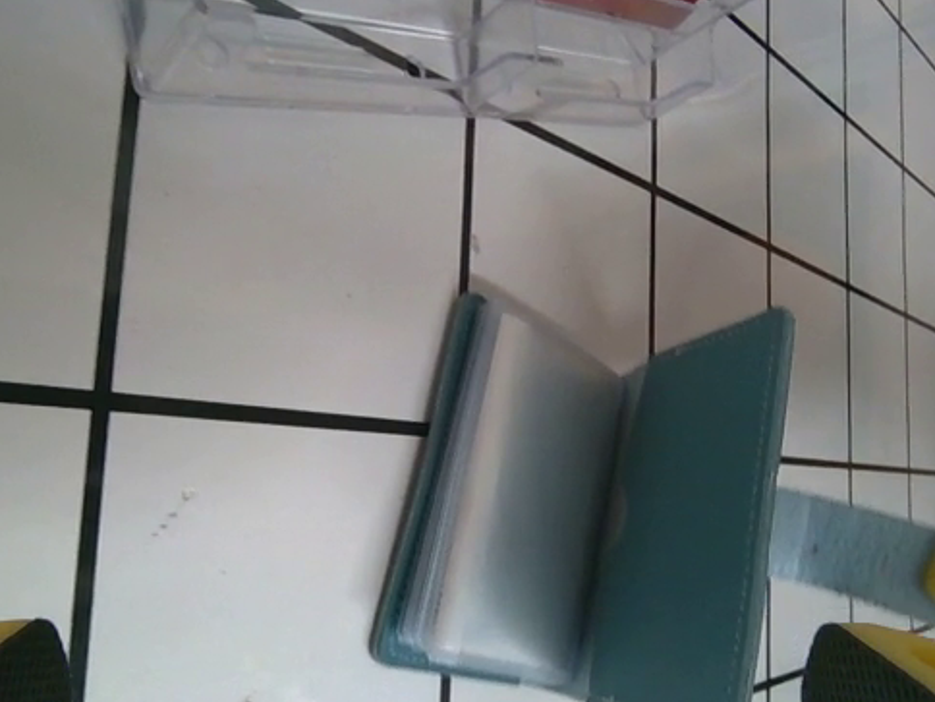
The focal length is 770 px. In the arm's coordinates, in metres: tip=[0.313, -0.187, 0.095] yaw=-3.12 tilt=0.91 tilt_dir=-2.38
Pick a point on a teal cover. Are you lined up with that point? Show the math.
Teal cover: at (690, 513)
Spot straight below the gripper: (144, 576)
Gap right in the image ≈ 0.121 m
Gap up in the image ≈ 0.010 m
Image right, in the arm's axes = (cos(yaw), sin(yaw)) = (cos(-3.12), sin(-3.12)) = (-1.000, -0.022)
Image up, in the arm's axes = (-sin(yaw), cos(yaw)) = (0.022, -1.000)
Move = gap right * image right + gap up * image up = 0.121 * (-1.000, -0.022) + 0.010 * (0.022, -1.000) = (-0.121, -0.013) m
New position = tip + move = (0.313, -0.187) + (-0.121, -0.013) = (0.192, -0.200) m
Distance to move = sqrt((-0.121)^2 + (-0.013)^2) = 0.122 m
Lined up (within 0.02 m)? 0.122 >= 0.02, so no
